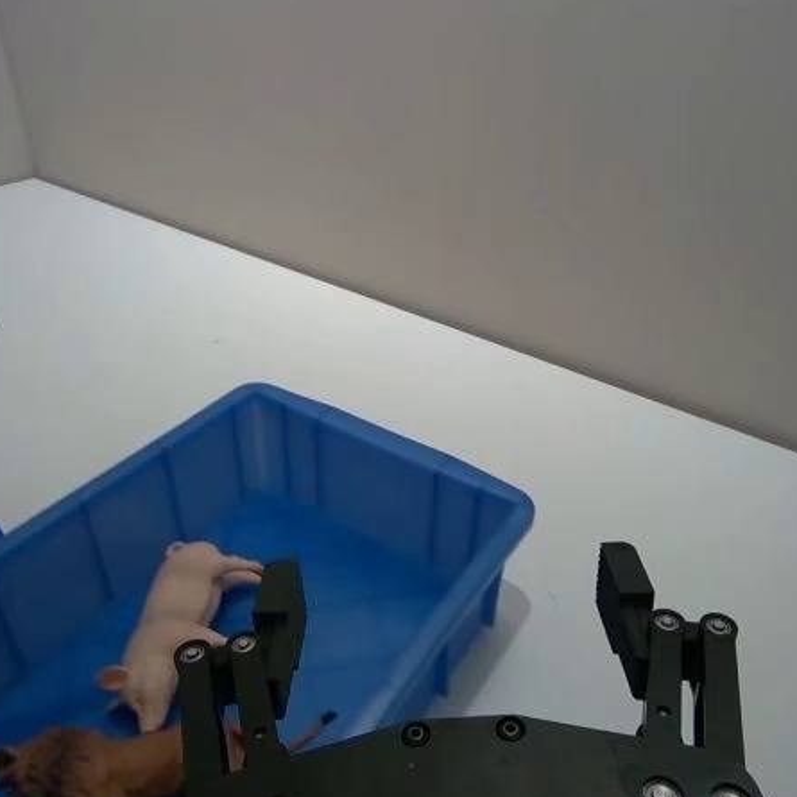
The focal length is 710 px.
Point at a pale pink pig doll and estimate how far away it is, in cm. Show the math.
Location: (188, 586)
Endpoints: (131, 708), (220, 552)
Apparent size = sqrt((220 - 131)^2 + (708 - 552)^2) = 180 px
True size: about 7.8 cm
Depth = focal length * true size / apparent size = 710 * 7.8 / 180 = 30.8 cm
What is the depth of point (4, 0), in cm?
74.7
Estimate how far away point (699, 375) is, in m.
0.521
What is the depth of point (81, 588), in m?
0.323
